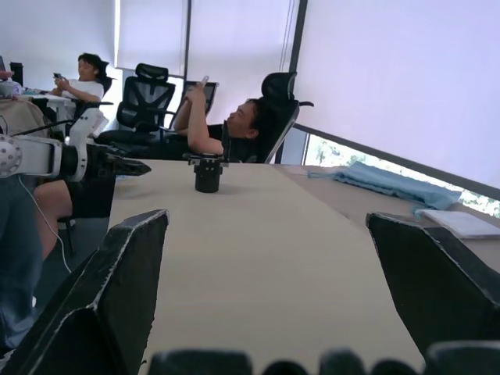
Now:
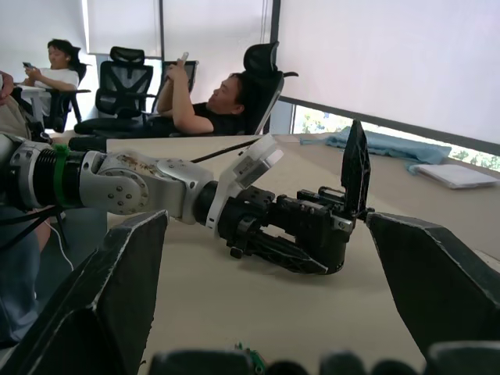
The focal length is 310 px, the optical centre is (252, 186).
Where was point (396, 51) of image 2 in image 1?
[412, 90]
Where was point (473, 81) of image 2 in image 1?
[488, 127]
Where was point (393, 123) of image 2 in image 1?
[405, 162]
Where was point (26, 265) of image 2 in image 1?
[29, 271]
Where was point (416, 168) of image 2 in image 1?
[422, 212]
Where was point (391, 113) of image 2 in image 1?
[403, 151]
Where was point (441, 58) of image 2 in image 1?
[456, 102]
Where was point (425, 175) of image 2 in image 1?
[430, 221]
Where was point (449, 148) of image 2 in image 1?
[459, 194]
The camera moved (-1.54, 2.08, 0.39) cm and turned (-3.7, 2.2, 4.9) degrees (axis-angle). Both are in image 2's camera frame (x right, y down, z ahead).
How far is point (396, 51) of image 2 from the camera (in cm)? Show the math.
Same point in image 1: (412, 90)
Lens distortion: small
Without the rotation = (412, 90) rotated by (3.7, -2.2, -4.9) degrees = (391, 57)
Parallax in y = 57 - 51 = 6 px, too small to triangulate
Depth ~ 105.6 cm
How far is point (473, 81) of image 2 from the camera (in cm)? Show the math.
Same point in image 1: (488, 127)
Lens distortion: small
Without the rotation = (488, 127) rotated by (3.7, -2.2, -4.9) degrees = (467, 89)
Parallax in y = 89 - 81 = 8 px, too small to triangulate
Depth ~ 84.5 cm
